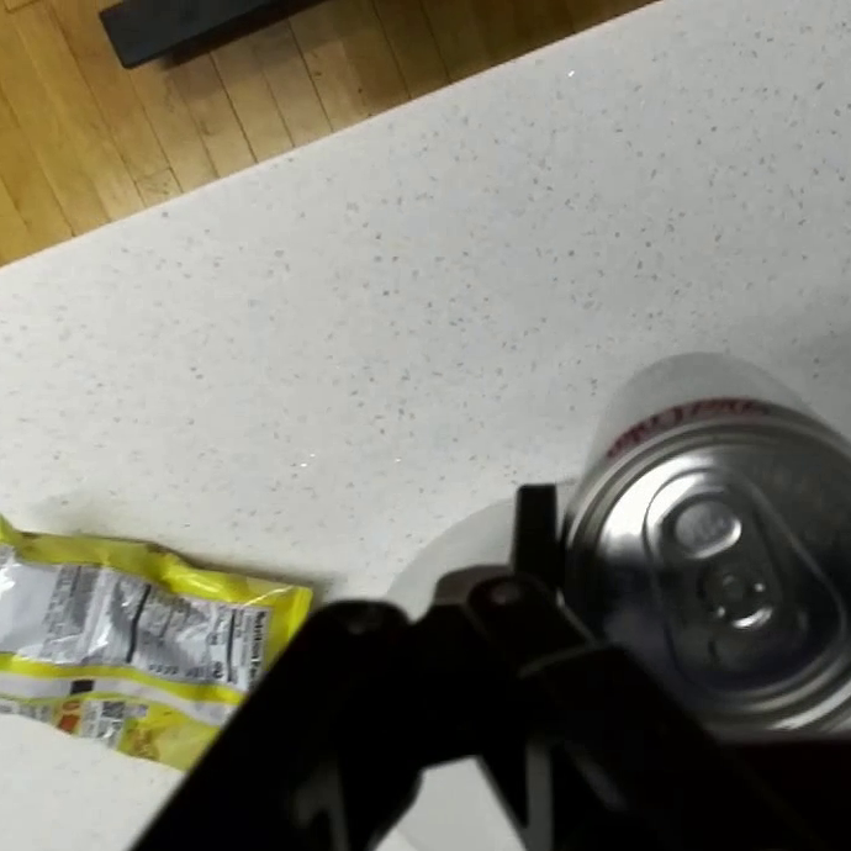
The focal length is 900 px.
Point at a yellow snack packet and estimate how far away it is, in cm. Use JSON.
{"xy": [131, 643], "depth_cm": 42.0}
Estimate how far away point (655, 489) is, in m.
0.148
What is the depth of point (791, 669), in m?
0.148
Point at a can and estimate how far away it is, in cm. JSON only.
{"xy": [739, 559], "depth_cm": 14.8}
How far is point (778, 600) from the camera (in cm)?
14.8
